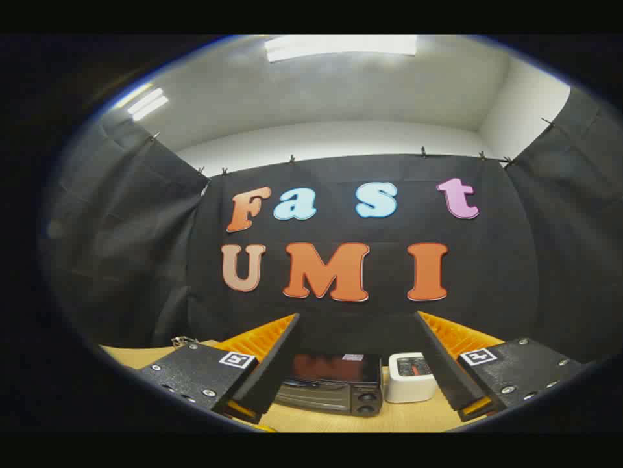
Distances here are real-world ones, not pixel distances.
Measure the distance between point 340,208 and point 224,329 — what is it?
39.99 inches

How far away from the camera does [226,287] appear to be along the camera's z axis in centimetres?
113.5

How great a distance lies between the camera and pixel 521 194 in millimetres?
756

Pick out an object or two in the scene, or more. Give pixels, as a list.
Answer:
- wooden table (145,356)
- black toaster oven (333,387)
- small white box-like container (409,379)

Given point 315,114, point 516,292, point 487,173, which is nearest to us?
point 516,292

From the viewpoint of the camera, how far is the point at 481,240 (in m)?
0.78

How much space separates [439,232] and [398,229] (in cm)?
19.8

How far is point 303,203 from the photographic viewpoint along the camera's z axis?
1.16m

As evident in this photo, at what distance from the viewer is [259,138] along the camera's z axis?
7.975 feet

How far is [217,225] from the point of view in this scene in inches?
51.36

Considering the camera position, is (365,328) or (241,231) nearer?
(365,328)

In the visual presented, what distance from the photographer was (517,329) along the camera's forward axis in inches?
21.45

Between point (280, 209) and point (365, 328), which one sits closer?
point (365, 328)

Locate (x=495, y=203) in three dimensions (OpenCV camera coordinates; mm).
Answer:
(965, -211, 813)

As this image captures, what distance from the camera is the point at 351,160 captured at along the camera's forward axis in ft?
3.88

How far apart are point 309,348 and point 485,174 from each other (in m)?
1.45

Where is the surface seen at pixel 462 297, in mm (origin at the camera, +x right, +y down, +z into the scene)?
(649, 323, 722)

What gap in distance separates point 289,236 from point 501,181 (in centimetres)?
127.4
